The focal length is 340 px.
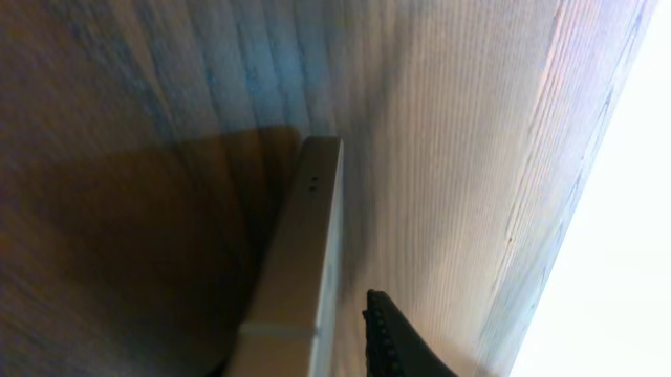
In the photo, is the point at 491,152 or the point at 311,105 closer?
the point at 311,105

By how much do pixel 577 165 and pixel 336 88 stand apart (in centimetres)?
43.7

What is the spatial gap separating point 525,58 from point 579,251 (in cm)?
61.6

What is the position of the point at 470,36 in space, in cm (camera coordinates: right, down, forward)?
(4.4, -5.2, 11.4)

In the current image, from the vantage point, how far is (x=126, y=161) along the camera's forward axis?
5.4 cm

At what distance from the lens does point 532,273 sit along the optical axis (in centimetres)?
49.6

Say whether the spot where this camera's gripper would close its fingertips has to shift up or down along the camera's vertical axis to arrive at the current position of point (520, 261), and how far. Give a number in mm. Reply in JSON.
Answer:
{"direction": "down", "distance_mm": 46}

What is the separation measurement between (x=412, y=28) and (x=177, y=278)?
0.084 metres

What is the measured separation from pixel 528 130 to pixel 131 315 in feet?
0.720

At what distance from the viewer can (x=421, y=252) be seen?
157mm

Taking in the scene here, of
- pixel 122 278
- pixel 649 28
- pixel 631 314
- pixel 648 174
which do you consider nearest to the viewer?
pixel 122 278

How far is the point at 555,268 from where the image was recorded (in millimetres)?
687

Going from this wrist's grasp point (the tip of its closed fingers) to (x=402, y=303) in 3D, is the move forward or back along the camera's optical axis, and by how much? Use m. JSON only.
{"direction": "forward", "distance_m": 0.069}

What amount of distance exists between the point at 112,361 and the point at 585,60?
0.306 m

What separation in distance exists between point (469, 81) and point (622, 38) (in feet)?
0.947

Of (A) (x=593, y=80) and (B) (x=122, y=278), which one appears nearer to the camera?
(B) (x=122, y=278)

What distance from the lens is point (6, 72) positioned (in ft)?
0.134

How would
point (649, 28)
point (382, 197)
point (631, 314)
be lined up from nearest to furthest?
point (382, 197) → point (649, 28) → point (631, 314)

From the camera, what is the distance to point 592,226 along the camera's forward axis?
578 millimetres

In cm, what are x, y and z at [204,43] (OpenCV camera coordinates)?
(-2.2, -2.4, 5.5)

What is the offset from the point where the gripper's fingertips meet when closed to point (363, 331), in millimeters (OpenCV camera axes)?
(11, 27, 49)

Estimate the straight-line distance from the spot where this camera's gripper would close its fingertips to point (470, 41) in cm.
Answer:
9.8

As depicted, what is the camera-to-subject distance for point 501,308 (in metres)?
0.414

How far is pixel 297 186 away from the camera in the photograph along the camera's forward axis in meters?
0.068

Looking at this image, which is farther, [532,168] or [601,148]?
[601,148]

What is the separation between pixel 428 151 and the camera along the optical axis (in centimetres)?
12.3

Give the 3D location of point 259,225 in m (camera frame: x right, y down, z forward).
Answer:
(-0.018, 0.008, 0.079)
